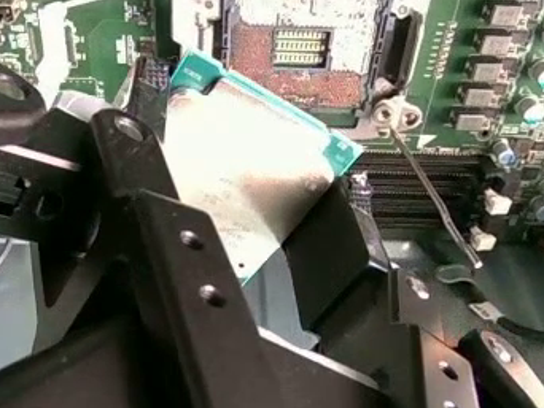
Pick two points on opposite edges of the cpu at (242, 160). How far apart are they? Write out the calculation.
True size ≈ 4.1 cm
Endpoints: (171, 97), (303, 215)
Size in pixels = √((303 - 171)² + (215 - 97)²) = 177 px
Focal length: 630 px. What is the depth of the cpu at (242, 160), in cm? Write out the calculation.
Distance = focal length × true size / size in pixels = 630 × 4.1 / 177 = 14.6 cm
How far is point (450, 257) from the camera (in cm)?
28.7
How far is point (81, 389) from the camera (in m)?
0.073
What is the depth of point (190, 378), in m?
0.072
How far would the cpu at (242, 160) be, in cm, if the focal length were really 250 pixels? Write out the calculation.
Distance = focal length × true size / size in pixels = 250 × 4.1 / 177 = 5.8 cm
